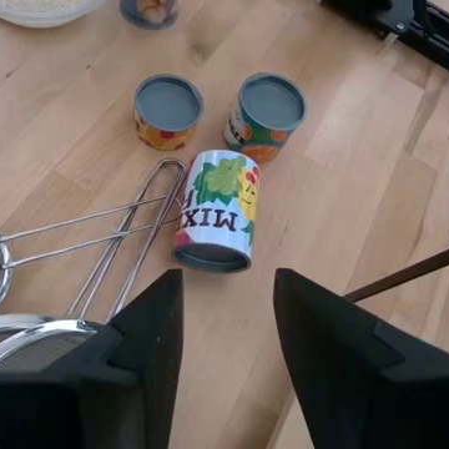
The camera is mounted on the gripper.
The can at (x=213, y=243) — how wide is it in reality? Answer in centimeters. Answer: A gripper closing on the can at (x=213, y=243) needs an opening of about 5.7cm.
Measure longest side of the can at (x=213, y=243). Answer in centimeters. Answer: In the real world, the longest dimension of the can at (x=213, y=243) is about 10.3cm.
